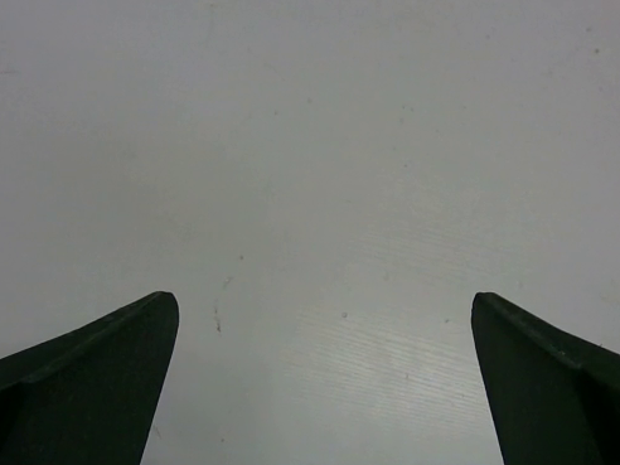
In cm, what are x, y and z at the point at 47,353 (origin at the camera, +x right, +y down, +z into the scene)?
(-5.2, 2.4, 10.0)

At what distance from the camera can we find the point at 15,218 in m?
0.37

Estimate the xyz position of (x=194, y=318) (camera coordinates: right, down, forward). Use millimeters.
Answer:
(-84, 63, 364)

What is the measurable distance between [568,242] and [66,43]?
46.3cm

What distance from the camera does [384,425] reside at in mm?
361

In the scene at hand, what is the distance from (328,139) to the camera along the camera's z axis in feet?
1.40

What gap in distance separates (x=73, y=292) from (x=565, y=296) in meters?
0.40

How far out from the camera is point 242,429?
1.136 ft

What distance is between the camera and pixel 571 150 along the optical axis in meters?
0.46

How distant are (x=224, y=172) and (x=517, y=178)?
263 mm

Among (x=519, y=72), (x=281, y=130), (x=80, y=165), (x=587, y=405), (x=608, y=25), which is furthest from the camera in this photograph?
(x=608, y=25)

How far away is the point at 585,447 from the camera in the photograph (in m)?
0.08

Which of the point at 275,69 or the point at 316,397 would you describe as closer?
the point at 316,397

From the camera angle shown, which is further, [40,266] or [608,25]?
[608,25]

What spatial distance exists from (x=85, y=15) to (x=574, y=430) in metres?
0.47

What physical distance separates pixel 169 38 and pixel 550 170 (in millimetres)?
363

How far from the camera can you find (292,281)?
383 mm

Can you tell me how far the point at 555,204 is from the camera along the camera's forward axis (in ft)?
1.45

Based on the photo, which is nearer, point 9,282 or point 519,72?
point 9,282

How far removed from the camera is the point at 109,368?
0.11m

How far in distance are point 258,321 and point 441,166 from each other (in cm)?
21.0

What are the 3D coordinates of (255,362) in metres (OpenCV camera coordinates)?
(-0.040, 0.095, 0.361)

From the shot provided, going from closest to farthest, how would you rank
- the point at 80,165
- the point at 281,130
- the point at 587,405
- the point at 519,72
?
the point at 587,405, the point at 80,165, the point at 281,130, the point at 519,72
